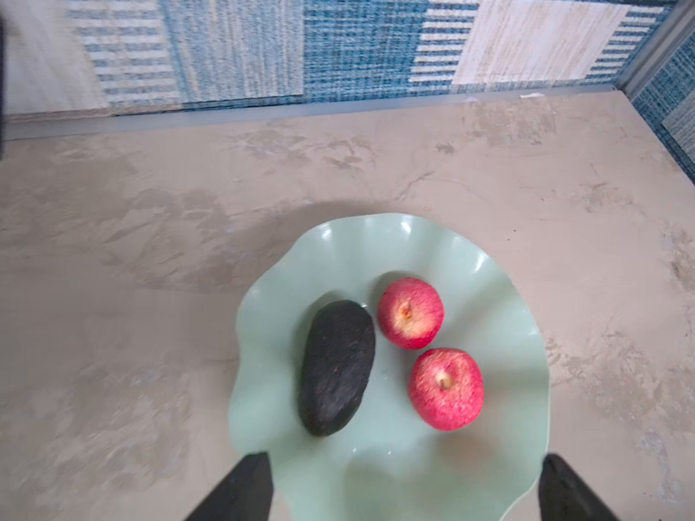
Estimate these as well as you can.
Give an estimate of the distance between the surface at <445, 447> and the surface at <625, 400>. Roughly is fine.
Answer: 19 cm
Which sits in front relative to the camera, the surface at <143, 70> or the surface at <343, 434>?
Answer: The surface at <343, 434>
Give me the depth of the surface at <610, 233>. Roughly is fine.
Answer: 42 cm
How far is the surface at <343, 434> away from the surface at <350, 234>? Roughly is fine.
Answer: 14 cm
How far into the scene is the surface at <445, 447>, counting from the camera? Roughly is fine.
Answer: 29 cm
